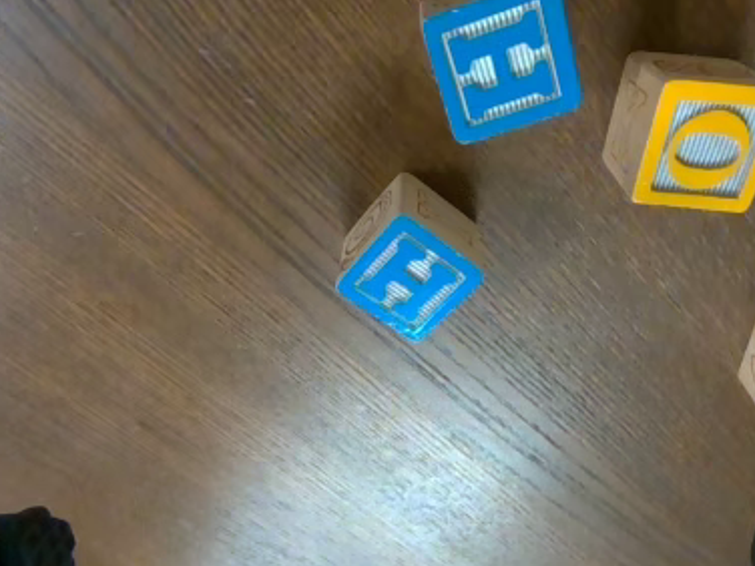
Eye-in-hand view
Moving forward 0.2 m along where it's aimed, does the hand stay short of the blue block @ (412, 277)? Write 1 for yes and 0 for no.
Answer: 0
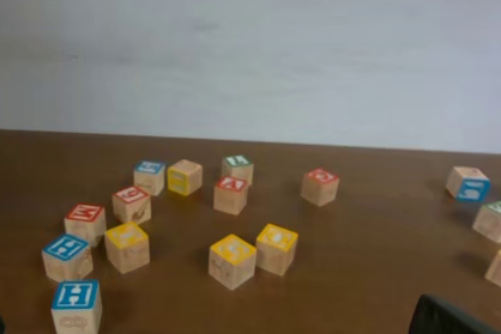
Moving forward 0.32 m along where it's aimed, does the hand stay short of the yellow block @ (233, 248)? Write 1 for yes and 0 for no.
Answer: 0
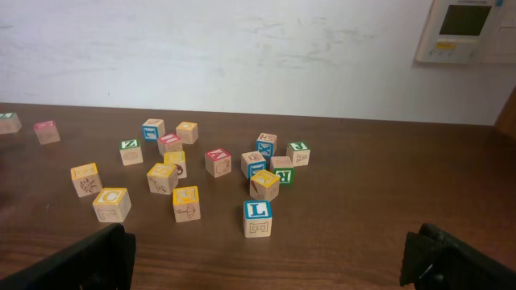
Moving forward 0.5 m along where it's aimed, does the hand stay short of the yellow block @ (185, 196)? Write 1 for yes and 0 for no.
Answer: 0
